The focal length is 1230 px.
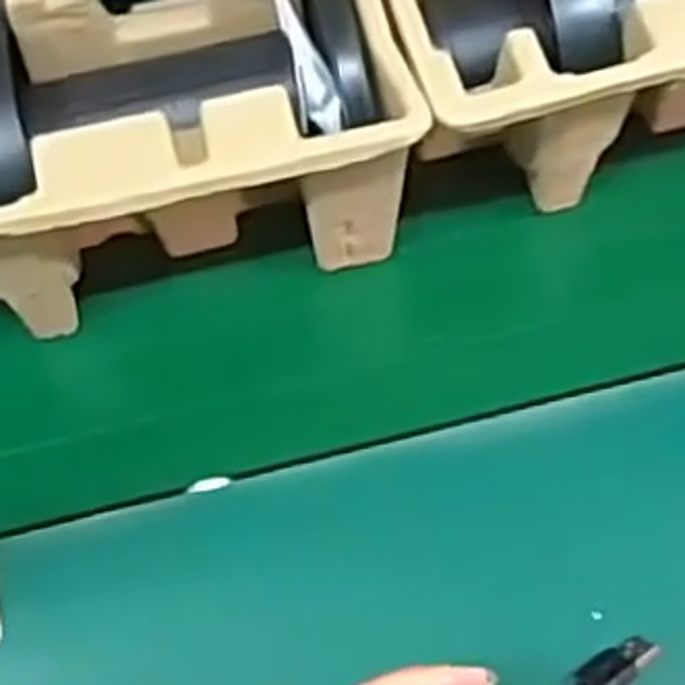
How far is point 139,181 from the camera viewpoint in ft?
1.434

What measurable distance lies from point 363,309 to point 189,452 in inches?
4.24

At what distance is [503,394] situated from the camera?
601mm

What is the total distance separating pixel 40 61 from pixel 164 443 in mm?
178

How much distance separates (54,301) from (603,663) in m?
0.259

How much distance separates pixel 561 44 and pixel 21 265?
8.81 inches

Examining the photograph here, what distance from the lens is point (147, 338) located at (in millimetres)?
572

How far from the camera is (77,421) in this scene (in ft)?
1.822

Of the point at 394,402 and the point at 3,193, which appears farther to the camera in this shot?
the point at 394,402

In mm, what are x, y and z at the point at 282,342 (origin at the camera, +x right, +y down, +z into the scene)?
(-29, 0, 591)

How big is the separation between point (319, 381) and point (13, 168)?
19.6 centimetres

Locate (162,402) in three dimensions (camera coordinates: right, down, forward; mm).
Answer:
(-84, 28, 572)

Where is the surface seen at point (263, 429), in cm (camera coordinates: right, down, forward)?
(-3.7, 4.2, 58.5)

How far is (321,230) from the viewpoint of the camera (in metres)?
0.506

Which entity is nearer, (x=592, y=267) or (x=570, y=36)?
(x=570, y=36)

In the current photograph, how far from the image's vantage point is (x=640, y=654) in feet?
1.471

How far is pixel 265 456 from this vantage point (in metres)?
0.585

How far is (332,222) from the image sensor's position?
502 mm

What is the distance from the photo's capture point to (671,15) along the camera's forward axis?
45.4 cm

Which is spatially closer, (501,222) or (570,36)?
(570,36)

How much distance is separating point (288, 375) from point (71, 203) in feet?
0.608
